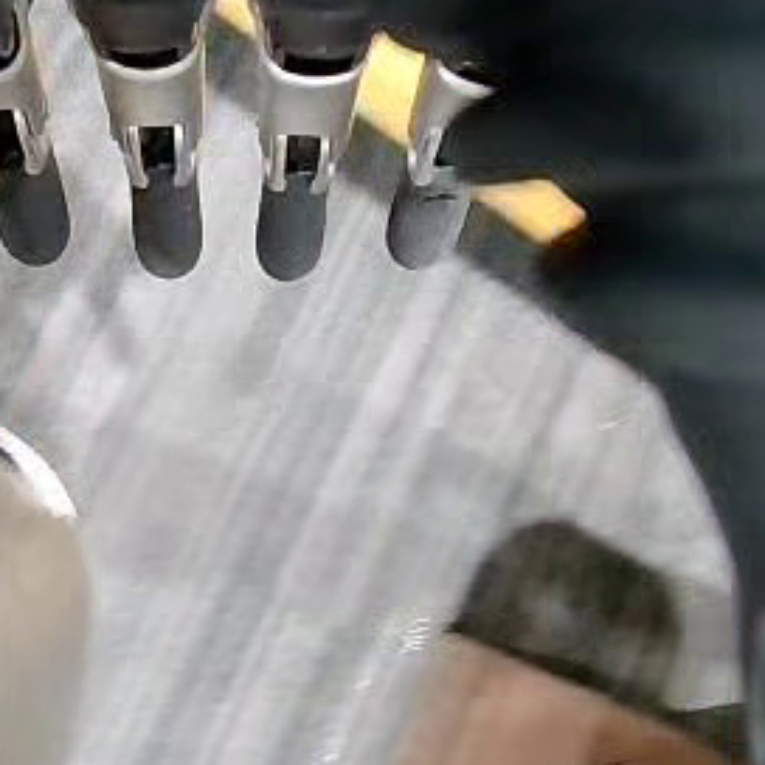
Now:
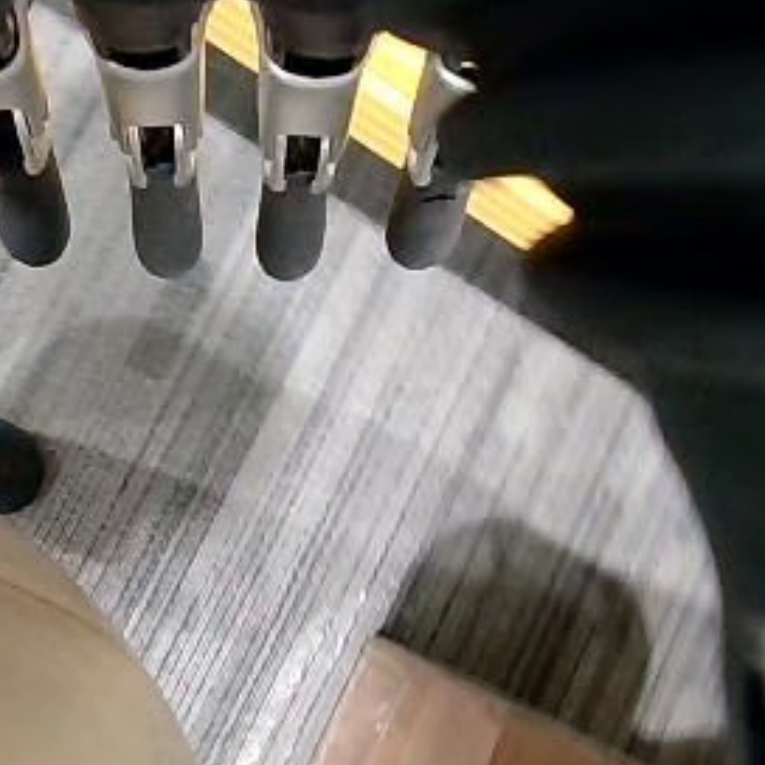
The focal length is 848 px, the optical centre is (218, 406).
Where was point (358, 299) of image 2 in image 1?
[437, 322]
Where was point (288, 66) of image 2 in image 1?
on the gripper
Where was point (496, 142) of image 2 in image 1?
on the gripper
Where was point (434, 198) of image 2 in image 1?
on the gripper
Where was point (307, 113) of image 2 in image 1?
on the gripper
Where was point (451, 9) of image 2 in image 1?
on the gripper
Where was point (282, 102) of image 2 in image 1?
on the gripper
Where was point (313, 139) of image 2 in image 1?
on the gripper
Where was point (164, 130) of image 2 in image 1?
on the gripper
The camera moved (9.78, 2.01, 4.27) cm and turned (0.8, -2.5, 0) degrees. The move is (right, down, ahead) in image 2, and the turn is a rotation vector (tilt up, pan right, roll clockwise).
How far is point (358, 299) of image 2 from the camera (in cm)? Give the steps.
Same point in image 1: (437, 322)
Lens distortion: small
Without the rotation = (437, 322) rotated by (-0.8, 2.5, 0) degrees = (477, 333)
Parallax in x = 477 - 358 = 119 px
Pixels from centre = 477 - 218 = 259 px
Depth = (focal length · move right - pixels from centre · move ahead) / parallax = (848 · 9.78 - 259 · 4.27) / 119 = (8293.44 - 1105.93) / 119 = 7187.51 / 119 = 60.4 cm
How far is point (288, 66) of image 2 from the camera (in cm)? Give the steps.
Same point in image 1: it moves with the camera, so can't triangulate
Estimated depth ≈ 13.5 cm
